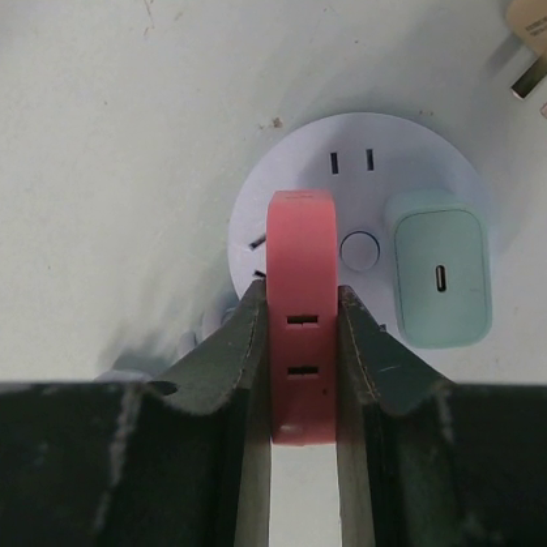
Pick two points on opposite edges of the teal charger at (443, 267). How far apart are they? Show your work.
Actual size ≈ 2.6 cm
Edge pixels: (396, 273), (488, 262)
Size in the image = √((488 - 396)² + (273 - 262)²) = 93 px
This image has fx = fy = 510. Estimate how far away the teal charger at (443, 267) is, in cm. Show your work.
Depth = focal length × actual size / size in the image = 510 × 2.6 / 93 = 14.3 cm
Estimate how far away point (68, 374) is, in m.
0.24
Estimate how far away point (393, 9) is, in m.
0.20
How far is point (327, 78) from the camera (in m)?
0.20
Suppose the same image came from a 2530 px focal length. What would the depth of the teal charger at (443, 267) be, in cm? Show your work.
Depth = focal length × actual size / size in the image = 2530 × 2.6 / 93 = 70.7 cm
